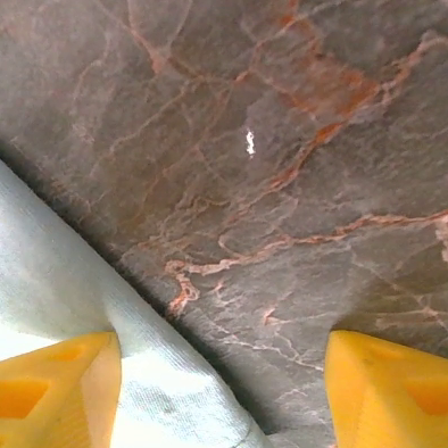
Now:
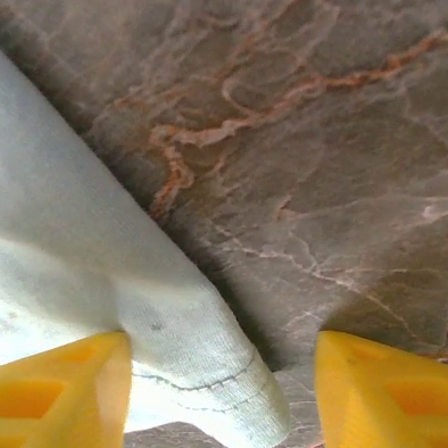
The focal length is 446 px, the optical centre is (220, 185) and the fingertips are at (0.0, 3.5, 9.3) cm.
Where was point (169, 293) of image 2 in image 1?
[179, 380]
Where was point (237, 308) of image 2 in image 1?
[236, 386]
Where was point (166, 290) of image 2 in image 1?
[176, 377]
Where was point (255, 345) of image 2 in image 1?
[252, 417]
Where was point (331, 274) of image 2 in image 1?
[311, 362]
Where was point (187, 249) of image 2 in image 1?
[194, 342]
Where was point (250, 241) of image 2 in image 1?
[245, 337]
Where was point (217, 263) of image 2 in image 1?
[219, 352]
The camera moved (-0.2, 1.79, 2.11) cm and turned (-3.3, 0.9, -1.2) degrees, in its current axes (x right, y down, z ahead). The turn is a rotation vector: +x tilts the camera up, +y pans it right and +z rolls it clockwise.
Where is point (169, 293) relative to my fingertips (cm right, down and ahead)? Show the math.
Same point in image 1: (179, 380)
Lens distortion: small
Corrected for the turn = (179, 380) rotated by (3.3, -0.9, 1.2) degrees = (169, 349)
Parallax in y = 349 − 293 = 56 px
Pixels from centre = 349 − 185 = 164 px
Depth = (focal length × move down − pixels from centre × move ahead) / parallax = (446 × 1.79 − 164 × 2.11) / 56 = (798.34 − 346.04) / 56 = 452.3 / 56 = 8.1 cm
Right of the camera = (x − centre x) × depth / focal length = (169 − 220) × 8.1 / 446 = -0.9 cm
Down from the camera = (y − centre y) × depth / focal length = (293 − 185) × 8.1 / 446 = 2.0 cm
Offset = (right, down, depth) − fingertips = (-0.9, 2.0, 8.1) − (0.0, 3.5, 9.3) = (-0.9, -1.5, -1.2) cm
Between the fingers? no
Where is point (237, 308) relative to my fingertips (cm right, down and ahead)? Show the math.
Same point in image 1: (236, 386)
Lens distortion: small
Corrected for the turn = (236, 386) rotated by (3.3, -0.9, 1.2) degrees = (225, 356)
Parallax in y = 356 − 308 = 48 px
Pixels from centre = 356 − 185 = 171 px
Depth = (focal length × move down − pixels from centre × move ahead) / parallax = (446 × 1.79 − 171 × 2.11) / 48 = (798.34 − 360.81) / 48 = 437.53 / 48 = 9.1 cm
Right of the camera = (x − centre x) × depth / focal length = (237 − 220) × 9.1 / 446 = 0.3 cm
Down from the camera = (y − centre y) × depth / focal length = (308 − 185) × 9.1 / 446 = 2.5 cm
Offset = (right, down, depth) − fingertips = (0.3, 2.5, 9.1) − (0.0, 3.5, 9.3) = (0.3, -1.0, -0.2) cm
Between the fingers? yes
